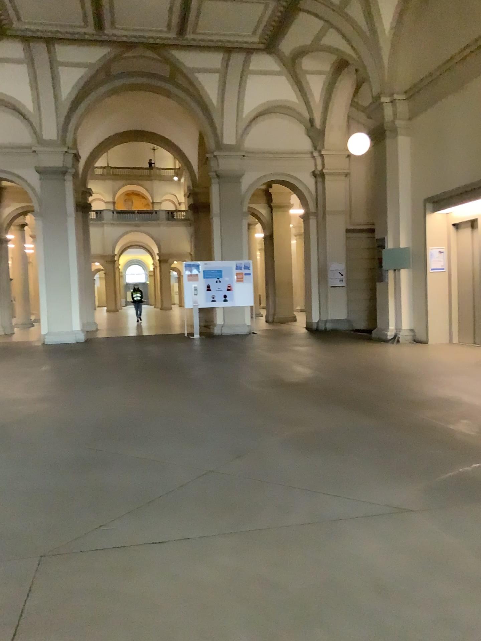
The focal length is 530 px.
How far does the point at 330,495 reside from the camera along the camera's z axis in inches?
104

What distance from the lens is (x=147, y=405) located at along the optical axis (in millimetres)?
4824

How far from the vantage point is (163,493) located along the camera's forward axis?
9.03ft

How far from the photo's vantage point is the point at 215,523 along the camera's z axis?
2.37 m

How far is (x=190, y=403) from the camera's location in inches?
192

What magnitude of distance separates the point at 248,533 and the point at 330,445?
1.38 meters

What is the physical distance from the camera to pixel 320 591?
5.94ft

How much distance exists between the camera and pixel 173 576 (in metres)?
1.93

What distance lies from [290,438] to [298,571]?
179 centimetres

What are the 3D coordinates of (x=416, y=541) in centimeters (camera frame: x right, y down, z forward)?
(71, 92, 214)

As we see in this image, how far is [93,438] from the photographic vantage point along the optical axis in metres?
3.85

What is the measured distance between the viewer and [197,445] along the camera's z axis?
3.59 m

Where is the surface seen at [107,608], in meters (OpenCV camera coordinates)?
(-0.43, 0.97, 1.75)

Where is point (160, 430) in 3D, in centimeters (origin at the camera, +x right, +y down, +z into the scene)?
(-59, 88, 400)

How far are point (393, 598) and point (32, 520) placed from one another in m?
1.62

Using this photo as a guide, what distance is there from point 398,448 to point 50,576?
87.9 inches
